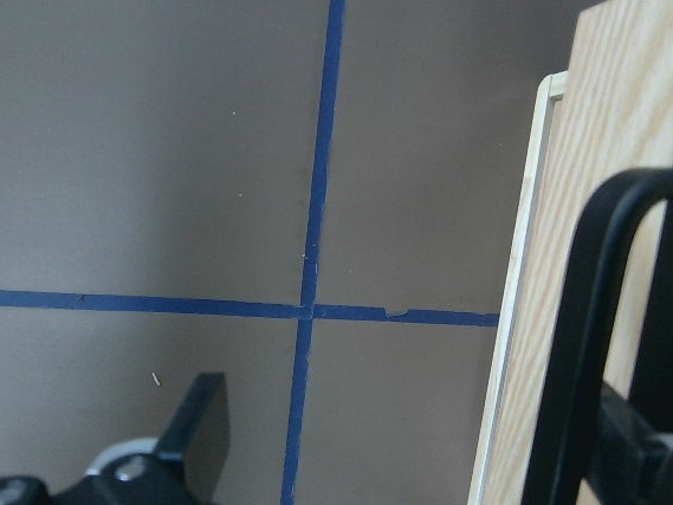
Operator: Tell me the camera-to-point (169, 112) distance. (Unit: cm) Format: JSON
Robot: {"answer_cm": 32.8}
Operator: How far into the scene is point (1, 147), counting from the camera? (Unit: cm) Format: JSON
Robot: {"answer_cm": 31.8}
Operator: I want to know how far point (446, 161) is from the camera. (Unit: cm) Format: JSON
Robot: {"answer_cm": 35.9}
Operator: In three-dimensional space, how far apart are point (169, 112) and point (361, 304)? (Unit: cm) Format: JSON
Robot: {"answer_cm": 16.8}
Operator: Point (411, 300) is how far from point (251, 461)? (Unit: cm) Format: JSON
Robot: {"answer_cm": 15.3}
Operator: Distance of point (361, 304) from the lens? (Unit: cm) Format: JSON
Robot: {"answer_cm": 36.7}
